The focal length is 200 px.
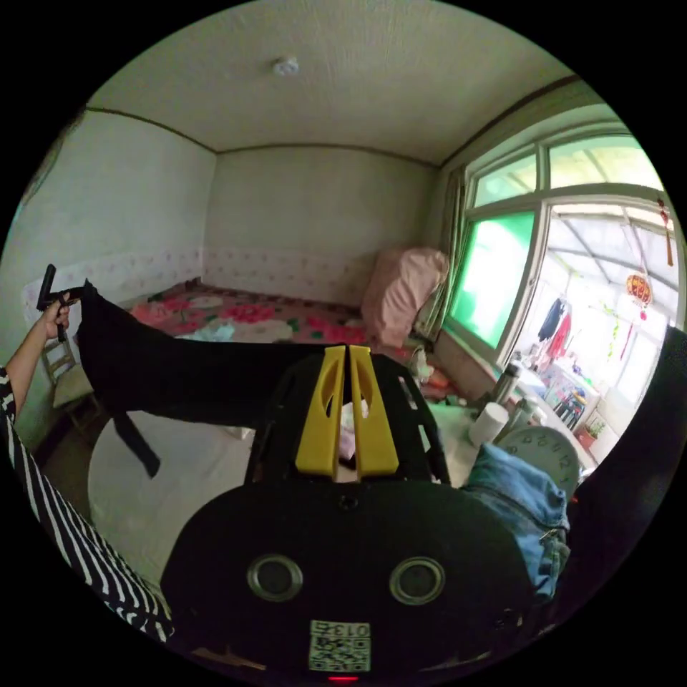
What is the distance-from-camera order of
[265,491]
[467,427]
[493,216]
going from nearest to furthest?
[265,491], [467,427], [493,216]

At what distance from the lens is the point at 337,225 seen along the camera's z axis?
2443 millimetres

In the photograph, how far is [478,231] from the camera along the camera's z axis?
5.167 ft

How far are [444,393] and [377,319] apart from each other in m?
0.979

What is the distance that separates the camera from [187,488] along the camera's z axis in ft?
1.395

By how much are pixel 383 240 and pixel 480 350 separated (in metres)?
1.940

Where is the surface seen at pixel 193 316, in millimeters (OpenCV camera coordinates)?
(-1563, -344, 1713)

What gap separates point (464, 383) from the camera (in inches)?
53.16

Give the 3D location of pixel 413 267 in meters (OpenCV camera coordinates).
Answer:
(0.648, -0.785, 1.759)

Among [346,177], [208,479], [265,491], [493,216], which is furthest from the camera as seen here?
[346,177]

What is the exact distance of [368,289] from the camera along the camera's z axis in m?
2.591

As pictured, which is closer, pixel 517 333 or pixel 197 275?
pixel 517 333

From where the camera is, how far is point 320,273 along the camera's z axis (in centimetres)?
272.3

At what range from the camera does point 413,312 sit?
188.6 cm

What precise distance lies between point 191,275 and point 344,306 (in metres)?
2.530

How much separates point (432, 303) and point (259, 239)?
2.497 m

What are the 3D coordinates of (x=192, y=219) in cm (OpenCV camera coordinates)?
(-232.9, -198.9, 215.6)

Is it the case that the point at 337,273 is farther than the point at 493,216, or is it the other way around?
the point at 337,273

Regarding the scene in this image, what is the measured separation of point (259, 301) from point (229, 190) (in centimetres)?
192.7

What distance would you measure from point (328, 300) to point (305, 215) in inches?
50.25

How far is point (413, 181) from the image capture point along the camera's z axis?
2.119 meters

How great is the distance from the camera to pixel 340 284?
278.5 cm

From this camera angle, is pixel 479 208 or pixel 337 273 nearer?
pixel 479 208
